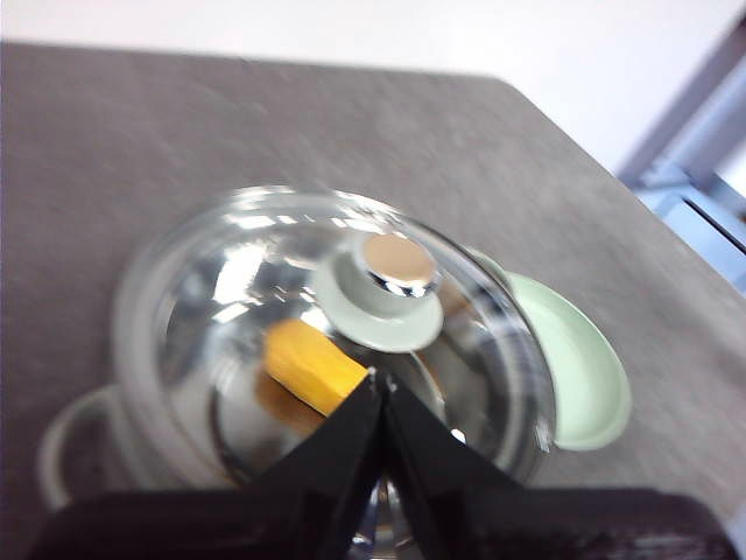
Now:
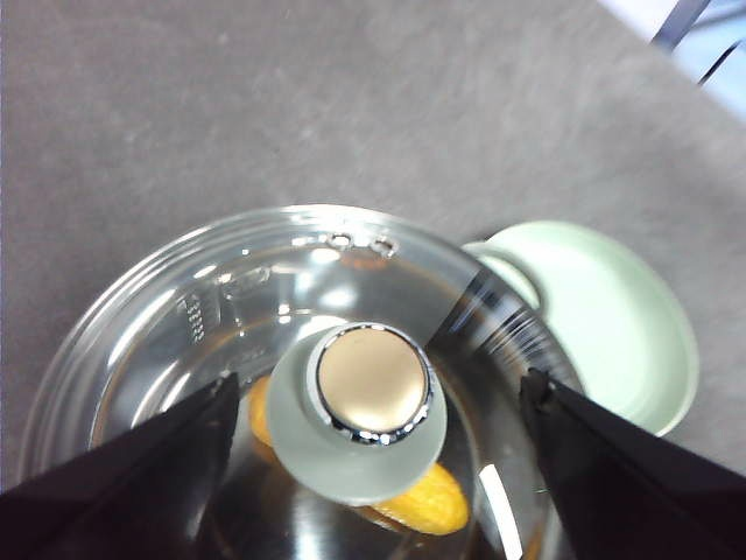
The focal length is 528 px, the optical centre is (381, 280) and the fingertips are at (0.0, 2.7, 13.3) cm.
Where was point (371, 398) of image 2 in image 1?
[395, 270]
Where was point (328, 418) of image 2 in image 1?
[368, 274]
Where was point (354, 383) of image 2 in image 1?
[385, 261]
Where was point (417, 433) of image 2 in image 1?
[416, 317]
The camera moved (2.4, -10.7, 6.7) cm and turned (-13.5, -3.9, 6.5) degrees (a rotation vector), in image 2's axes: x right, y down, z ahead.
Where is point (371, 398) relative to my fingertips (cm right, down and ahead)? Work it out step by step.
Same point in image 1: (395, 270)
Lens distortion: small
With the camera's turn undone = (395, 270) rotated by (13.5, 3.9, -6.5) degrees = (424, 139)
Parallax in y = 139 - 398 = -259 px
Pixels from centre = 139 - 280 = -141 px
Depth = (focal length × move down - pixels from centre × move ahead) / parallax = (528 × (-10.7) - (-141) × 6.7) / (-259) = (-5649.6 - (-944.7)) / (-259) = -4704.9 / (-259) = 18.2 cm
Right of the camera = (x - centre x) × depth / focal length = (371 - 381) × 18.2 / 528 = -0.3 cm
Down from the camera = (y - centre y) × depth / focal length = (398 - 280) × 18.2 / 528 = 4.1 cm
From the fingertips = (right, down, depth) - fingertips = (-0.3, 4.1, 18.2) - (0.0, 2.7, 13.3) = (-0.3, 1.4, 4.9) cm
If I closed now, would that point be between the fingertips? no
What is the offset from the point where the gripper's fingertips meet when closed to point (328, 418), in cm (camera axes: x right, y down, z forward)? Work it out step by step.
Same point in image 1: (368, 274)
Lens distortion: small
With the camera's turn undone = (368, 274) rotated by (13.5, 3.9, -6.5) degrees = (396, 147)
Parallax in y = 147 - 418 = -271 px
Pixels from centre = 147 - 280 = -133 px
Depth = (focal length × move down - pixels from centre × move ahead) / parallax = (528 × (-10.7) - (-133) × 6.7) / (-271) = (-5649.6 - (-891.1)) / (-271) = -4758.5 / (-271) = 17.6 cm
Right of the camera = (x - centre x) × depth / focal length = (328 - 381) × 17.6 / 528 = -1.8 cm
Down from the camera = (y - centre y) × depth / focal length = (418 - 280) × 17.6 / 528 = 4.6 cm
From the fingertips = (right, down, depth) - fingertips = (-1.8, 4.6, 17.6) - (0.0, 2.7, 13.3) = (-1.8, 1.9, 4.3) cm
If I closed now, would that point be between the fingertips? no
